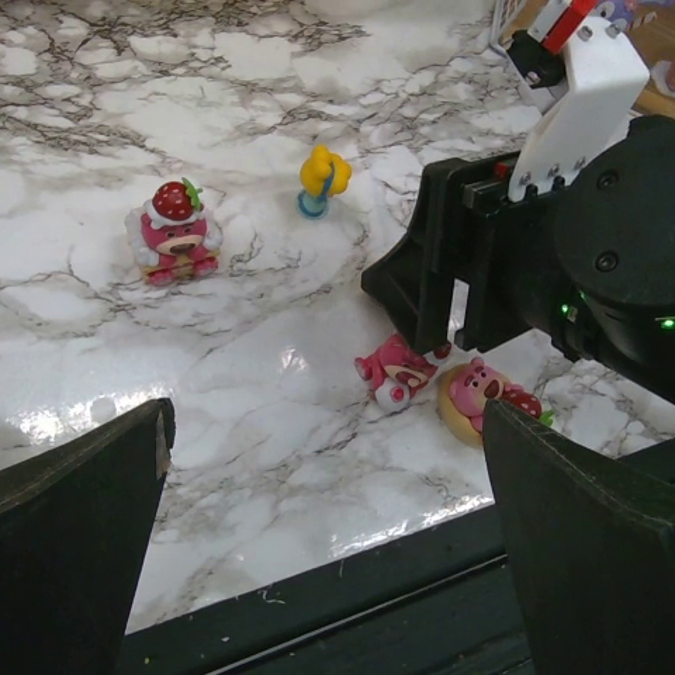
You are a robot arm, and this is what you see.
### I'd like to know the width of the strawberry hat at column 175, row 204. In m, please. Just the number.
0.029

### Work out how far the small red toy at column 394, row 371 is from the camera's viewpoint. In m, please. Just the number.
0.336

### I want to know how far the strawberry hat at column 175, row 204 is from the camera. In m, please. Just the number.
0.291

